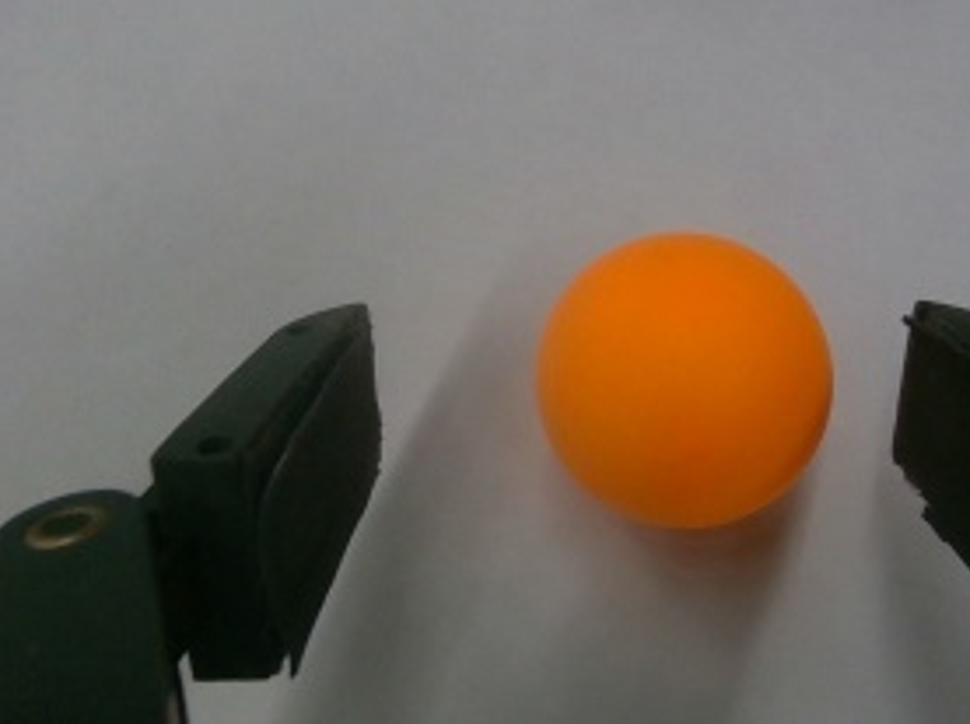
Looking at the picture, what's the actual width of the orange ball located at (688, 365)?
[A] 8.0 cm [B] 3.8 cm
[B]
